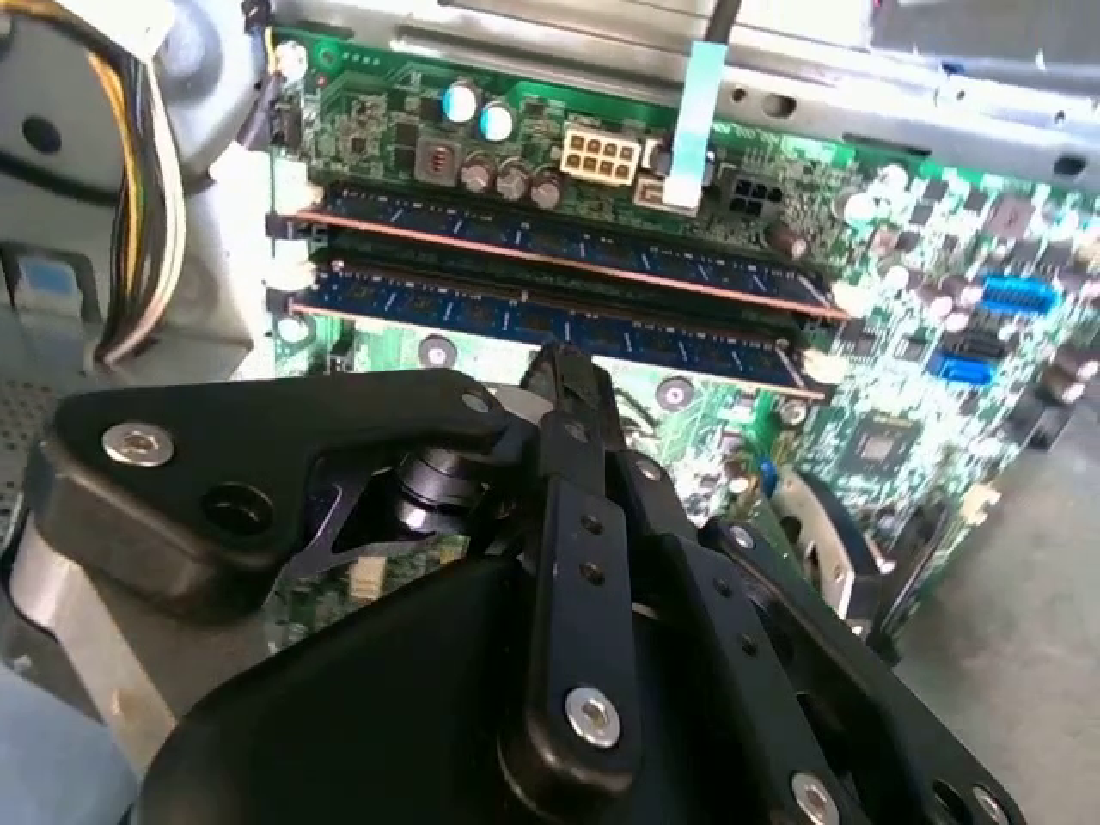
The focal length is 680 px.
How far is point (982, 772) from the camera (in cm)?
8.2
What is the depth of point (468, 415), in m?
0.107
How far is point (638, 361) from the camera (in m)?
0.172
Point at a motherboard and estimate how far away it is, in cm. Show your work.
Location: (918, 296)
Endpoints: (309, 248), (1075, 401)
Apparent span = √((1075 − 309)² + (401 − 248)²) = 781 px
True span ≈ 22.8 cm
Distance = focal length × true span ÷ apparent span = 680 × 22.8 ÷ 781 = 19.9 cm
